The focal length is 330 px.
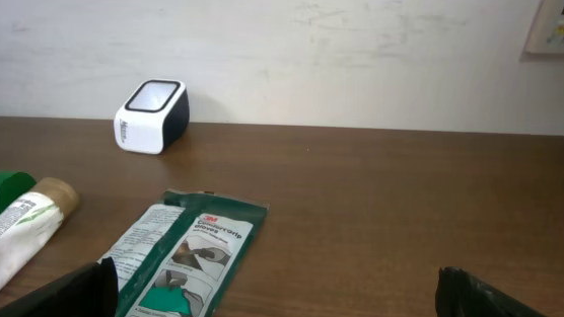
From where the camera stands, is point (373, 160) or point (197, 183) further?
point (373, 160)

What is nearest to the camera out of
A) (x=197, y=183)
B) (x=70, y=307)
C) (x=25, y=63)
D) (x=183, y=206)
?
(x=70, y=307)

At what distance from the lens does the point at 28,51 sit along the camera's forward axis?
606mm

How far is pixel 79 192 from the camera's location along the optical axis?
430 millimetres

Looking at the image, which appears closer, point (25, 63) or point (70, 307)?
point (70, 307)

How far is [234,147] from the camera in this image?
0.550m

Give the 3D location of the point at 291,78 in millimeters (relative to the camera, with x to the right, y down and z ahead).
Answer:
(17, -144, 594)

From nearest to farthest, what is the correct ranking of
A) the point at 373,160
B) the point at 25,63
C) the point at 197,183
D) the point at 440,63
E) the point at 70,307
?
the point at 70,307
the point at 197,183
the point at 373,160
the point at 440,63
the point at 25,63

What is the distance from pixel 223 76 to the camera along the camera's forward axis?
23.68 inches

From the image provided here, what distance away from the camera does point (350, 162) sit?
511 mm

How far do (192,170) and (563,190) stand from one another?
1.673 feet

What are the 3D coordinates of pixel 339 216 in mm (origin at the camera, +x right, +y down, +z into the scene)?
(68, 69, 394)

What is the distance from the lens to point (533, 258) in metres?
0.339

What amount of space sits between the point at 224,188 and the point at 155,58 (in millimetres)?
313

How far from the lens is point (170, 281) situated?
282 mm

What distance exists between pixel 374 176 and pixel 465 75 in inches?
10.25

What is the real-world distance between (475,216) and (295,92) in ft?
1.141

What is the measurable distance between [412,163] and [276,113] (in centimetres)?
25.8

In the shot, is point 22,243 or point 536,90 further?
point 536,90

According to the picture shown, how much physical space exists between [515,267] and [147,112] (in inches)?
20.14

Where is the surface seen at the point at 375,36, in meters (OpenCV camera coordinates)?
(0.154, -0.200, 0.550)

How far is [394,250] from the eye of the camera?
345 millimetres

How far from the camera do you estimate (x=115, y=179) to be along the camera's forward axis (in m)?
0.459
